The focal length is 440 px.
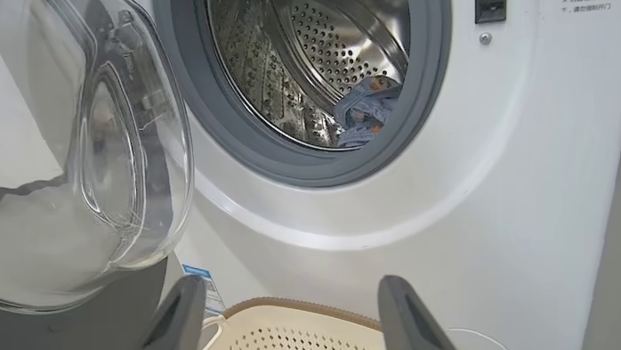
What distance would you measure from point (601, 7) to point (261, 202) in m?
0.377

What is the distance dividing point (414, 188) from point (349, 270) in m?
0.134

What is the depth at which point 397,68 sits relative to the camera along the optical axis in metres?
0.661

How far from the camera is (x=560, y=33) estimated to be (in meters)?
0.300

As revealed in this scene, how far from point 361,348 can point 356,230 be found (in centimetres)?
14.4

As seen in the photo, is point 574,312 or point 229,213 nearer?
point 574,312

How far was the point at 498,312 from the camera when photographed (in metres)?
0.427

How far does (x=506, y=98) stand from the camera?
348 mm

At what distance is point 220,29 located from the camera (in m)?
0.558

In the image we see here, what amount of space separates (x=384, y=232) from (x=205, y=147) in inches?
9.45

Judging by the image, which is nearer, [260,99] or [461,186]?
[461,186]

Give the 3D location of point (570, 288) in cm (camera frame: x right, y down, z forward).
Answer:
(22.2, 9.8, 37.8)

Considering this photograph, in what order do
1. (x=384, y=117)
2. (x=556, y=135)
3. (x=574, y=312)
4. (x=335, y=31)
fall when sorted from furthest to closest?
(x=335, y=31), (x=384, y=117), (x=574, y=312), (x=556, y=135)

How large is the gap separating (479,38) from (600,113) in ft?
0.319

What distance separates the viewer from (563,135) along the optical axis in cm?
32.7

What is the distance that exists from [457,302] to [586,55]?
25.5 centimetres

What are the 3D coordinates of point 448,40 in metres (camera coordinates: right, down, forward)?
(0.105, -0.102, 0.353)

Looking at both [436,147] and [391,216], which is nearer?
[436,147]

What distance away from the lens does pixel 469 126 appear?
0.375 m

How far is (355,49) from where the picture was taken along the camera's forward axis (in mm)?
677

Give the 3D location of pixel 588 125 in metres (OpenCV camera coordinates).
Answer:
(0.191, -0.034, 0.316)

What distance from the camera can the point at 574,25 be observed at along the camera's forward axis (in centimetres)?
29.4

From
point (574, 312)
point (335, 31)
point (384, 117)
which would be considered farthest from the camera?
point (335, 31)
